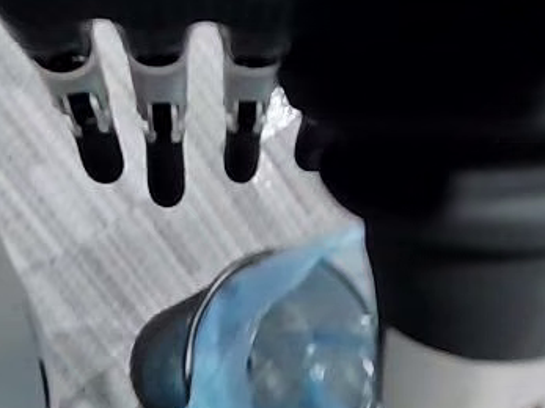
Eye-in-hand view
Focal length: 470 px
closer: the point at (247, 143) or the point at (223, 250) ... the point at (247, 143)
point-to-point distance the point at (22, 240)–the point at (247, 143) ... 48 cm
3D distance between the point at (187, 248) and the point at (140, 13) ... 60 cm
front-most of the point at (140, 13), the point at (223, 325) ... the point at (140, 13)
